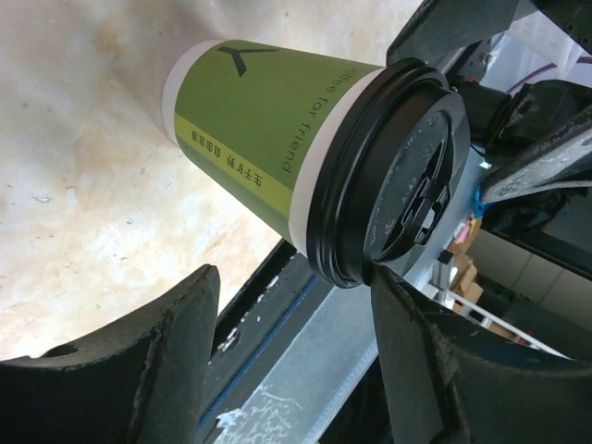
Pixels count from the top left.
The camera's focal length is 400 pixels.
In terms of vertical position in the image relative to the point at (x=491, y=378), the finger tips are further up.
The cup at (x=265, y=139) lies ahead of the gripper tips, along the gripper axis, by 27 mm.
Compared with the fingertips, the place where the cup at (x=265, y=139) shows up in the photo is higher.
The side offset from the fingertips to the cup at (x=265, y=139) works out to 10 mm to the left.
